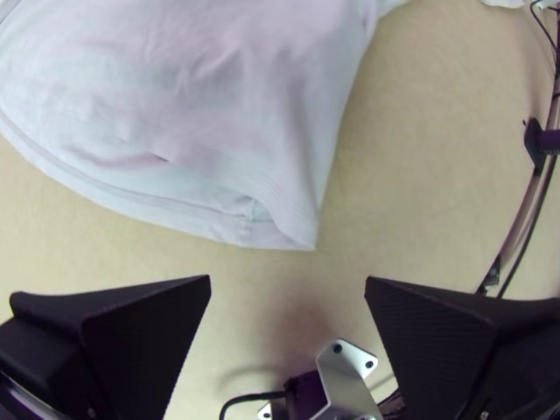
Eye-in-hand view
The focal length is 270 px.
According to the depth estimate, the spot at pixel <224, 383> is 8 inches from the camera.
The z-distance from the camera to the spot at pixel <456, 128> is 7 inches.
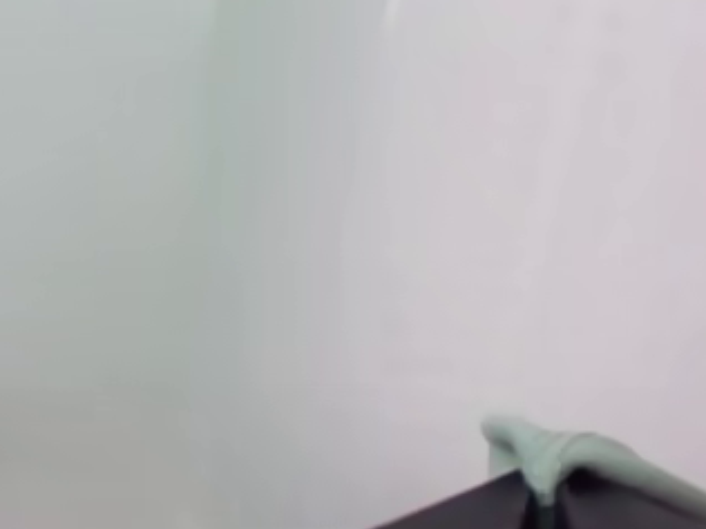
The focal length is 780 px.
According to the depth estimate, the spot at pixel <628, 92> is 21 inches from the camera.
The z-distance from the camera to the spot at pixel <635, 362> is 24 inches.
